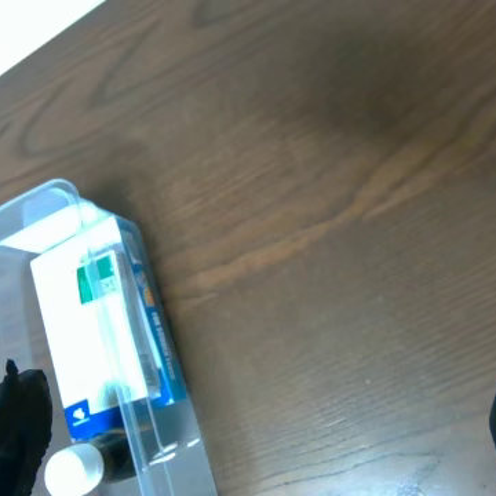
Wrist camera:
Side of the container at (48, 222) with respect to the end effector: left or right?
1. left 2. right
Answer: 1.
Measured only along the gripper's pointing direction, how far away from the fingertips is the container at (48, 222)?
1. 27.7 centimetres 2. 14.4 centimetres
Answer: 1.
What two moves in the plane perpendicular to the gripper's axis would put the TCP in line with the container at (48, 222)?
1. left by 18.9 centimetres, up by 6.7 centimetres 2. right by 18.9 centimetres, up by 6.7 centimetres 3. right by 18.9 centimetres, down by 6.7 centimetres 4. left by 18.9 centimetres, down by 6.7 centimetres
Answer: 4.
